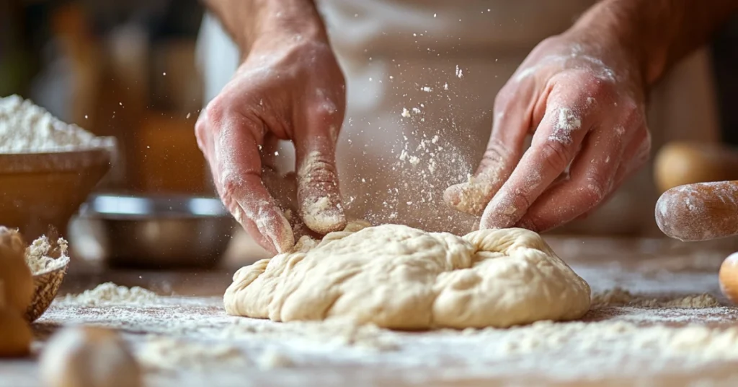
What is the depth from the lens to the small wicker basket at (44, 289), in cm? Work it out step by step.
Edges: (64, 257), (37, 318)
Actual size across the line of sight ≈ 3.7 cm
Size in pixels = √((64 - 37)² + (318 - 257)²) = 67 px
Focal length ≈ 1580 px
Depth = focal length · actual size / size in pixels = 1580 · 3.7 / 67 = 87.3 cm
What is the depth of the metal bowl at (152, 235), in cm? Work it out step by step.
Edges: (70, 228), (233, 233)
Actual size across the line of sight ≈ 11.7 cm
Size in pixels = √((233 - 70)² + (233 - 228)²) = 163 px
Depth = focal length · actual size / size in pixels = 1580 · 11.7 / 163 = 113.4 cm
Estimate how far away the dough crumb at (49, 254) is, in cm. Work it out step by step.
Edges: (25, 255), (68, 256)
Actual size across the line of sight ≈ 2.5 cm
Size in pixels = √((68 - 25)² + (256 - 255)²) = 43 px
Depth = focal length · actual size / size in pixels = 1580 · 2.5 / 43 = 91.9 cm
